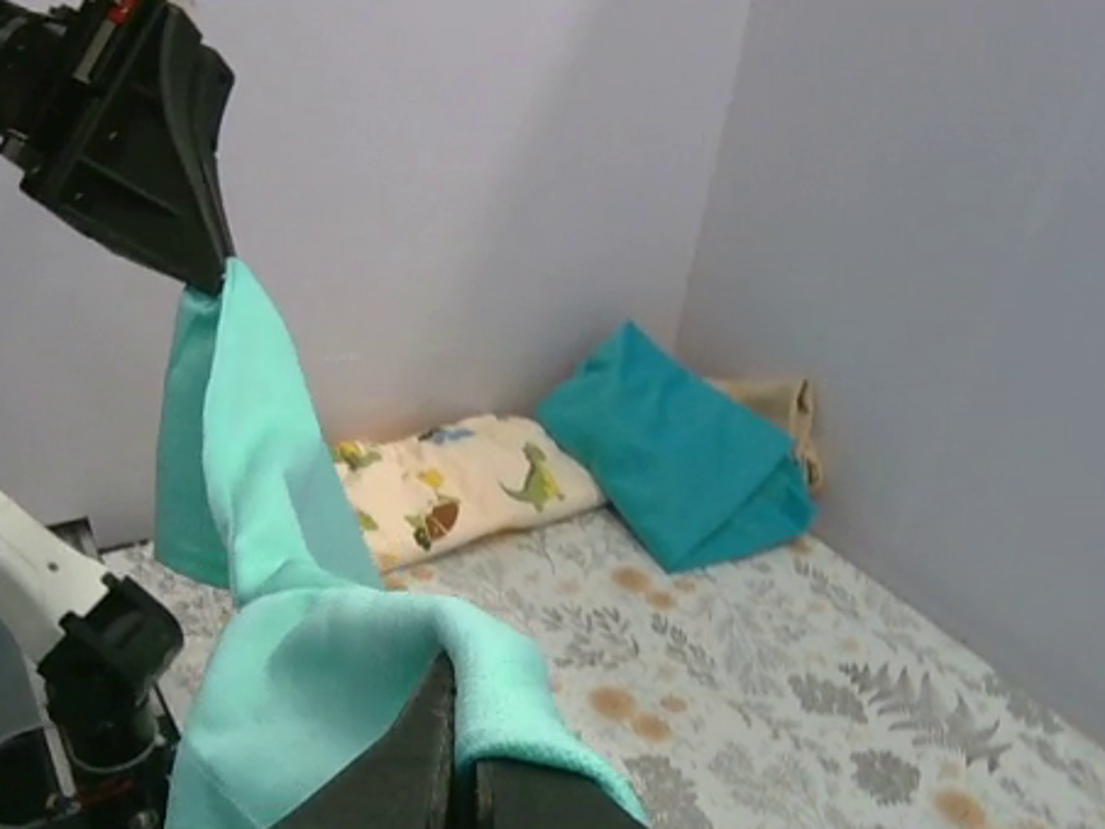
What's the span of the fabric at (697, 473) along its longest direction? Measure in mm. Reply in plain English.
Probably 297 millimeters.

Range to the fabric at (697, 473)? Measure in mm. Reply in plain English.
Around 1011 millimeters.

